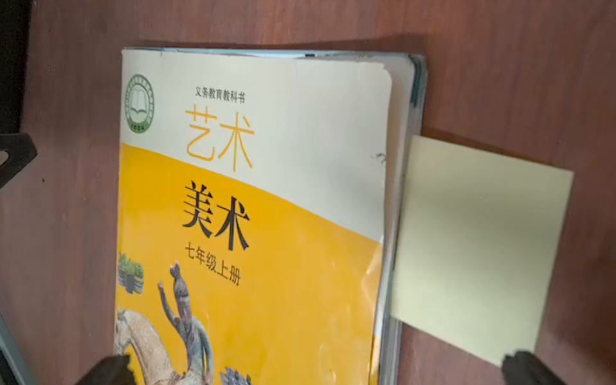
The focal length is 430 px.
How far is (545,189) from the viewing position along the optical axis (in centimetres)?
10.6

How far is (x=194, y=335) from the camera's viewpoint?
218 millimetres

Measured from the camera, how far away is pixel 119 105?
25.9 cm

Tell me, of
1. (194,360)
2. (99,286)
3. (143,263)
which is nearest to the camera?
(194,360)

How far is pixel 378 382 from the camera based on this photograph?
146mm

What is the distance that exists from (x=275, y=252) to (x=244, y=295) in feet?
0.091

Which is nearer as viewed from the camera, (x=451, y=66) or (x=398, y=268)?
(x=451, y=66)

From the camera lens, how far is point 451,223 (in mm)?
124

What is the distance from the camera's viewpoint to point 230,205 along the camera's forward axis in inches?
7.39

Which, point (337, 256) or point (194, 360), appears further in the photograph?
point (194, 360)

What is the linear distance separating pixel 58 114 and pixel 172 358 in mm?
208

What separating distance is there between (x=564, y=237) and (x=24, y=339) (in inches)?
19.77

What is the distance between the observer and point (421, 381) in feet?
0.455

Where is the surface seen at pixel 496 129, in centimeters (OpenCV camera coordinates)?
(5.0, -1.6, 11.1)

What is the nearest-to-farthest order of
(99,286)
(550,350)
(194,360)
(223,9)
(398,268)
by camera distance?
(550,350) → (398,268) → (223,9) → (194,360) → (99,286)

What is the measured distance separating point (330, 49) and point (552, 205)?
0.271 feet

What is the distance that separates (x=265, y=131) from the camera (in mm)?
168

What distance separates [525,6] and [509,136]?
0.101 feet

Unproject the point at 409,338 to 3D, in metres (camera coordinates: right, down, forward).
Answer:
(0.032, 0.041, 0.140)

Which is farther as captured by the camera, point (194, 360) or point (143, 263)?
point (143, 263)

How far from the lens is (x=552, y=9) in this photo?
98 mm

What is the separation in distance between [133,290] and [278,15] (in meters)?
0.175

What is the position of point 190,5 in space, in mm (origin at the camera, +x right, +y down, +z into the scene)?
(-56, -84, 200)
